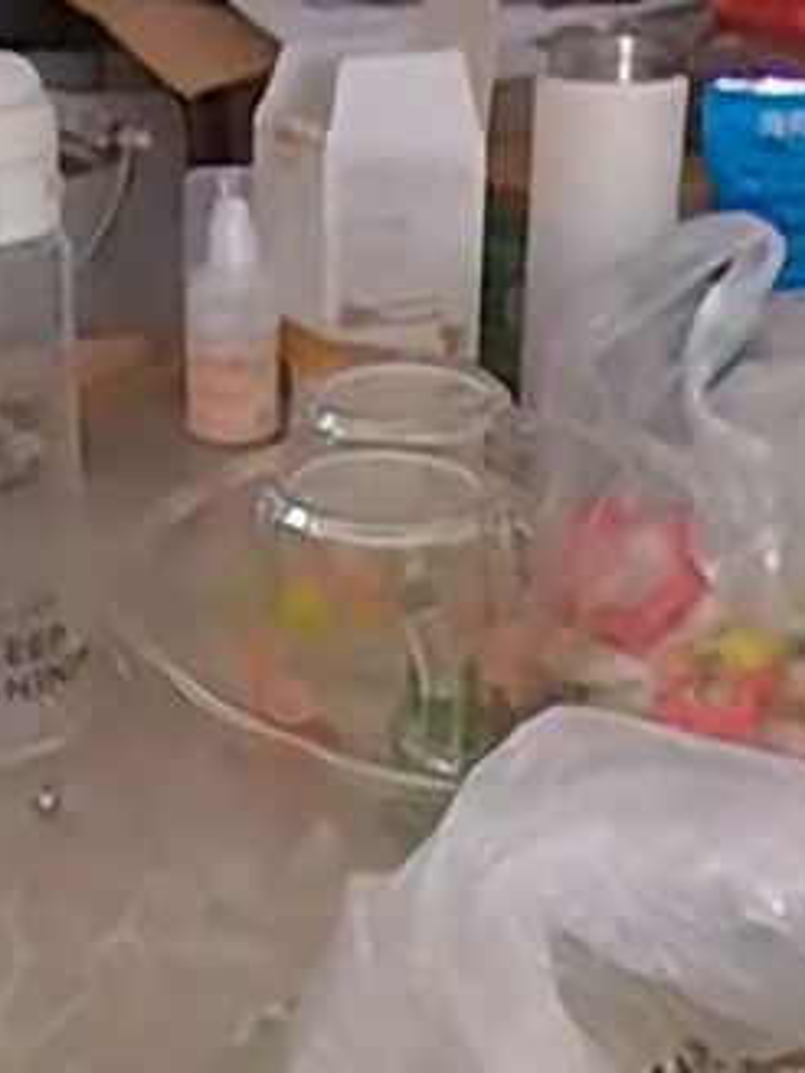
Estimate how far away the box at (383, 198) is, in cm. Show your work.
Edges: (368, 38), (368, 350)
Physical size ≈ 15.3 cm
Size in pixels = 350 - 38 = 312 px
Focal length ≈ 1870 px
Distance from the camera = focal length * physical size / size in pixels = 1870 * 15.3 / 312 = 91.7 cm
